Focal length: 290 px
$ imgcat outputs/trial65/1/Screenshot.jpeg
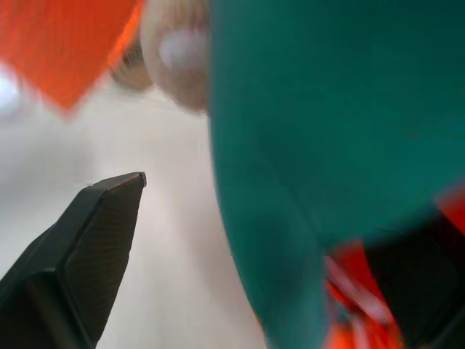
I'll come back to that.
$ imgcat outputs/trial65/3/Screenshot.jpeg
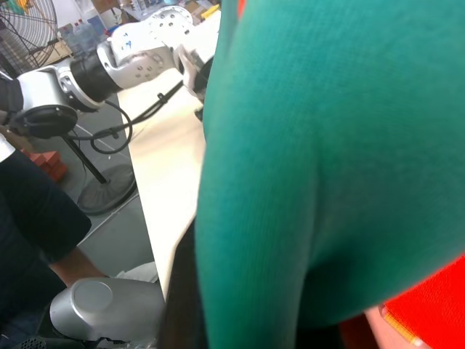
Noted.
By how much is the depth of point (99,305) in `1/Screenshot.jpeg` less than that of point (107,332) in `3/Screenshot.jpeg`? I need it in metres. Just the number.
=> 0.326
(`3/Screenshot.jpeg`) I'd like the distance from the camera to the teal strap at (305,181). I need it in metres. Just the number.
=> 0.054
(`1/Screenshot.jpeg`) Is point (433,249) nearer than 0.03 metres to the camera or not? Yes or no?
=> no
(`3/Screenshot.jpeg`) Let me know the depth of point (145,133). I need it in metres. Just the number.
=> 0.490
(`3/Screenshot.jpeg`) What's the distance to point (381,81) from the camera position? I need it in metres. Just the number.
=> 0.051
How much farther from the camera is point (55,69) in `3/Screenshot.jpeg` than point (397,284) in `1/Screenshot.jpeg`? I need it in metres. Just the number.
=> 0.310
